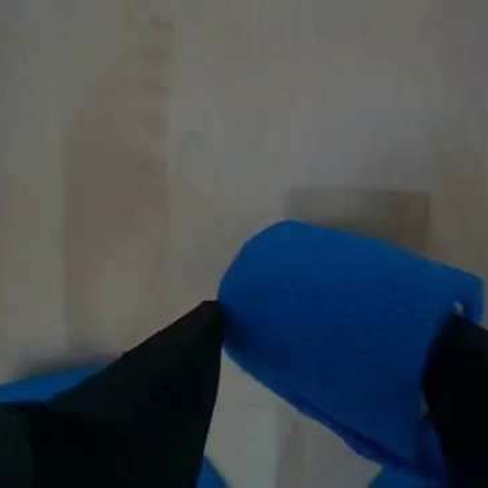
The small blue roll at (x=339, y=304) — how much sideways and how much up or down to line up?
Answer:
right 0.2 inches; up 0.5 inches
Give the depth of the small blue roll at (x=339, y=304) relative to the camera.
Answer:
3.6 inches
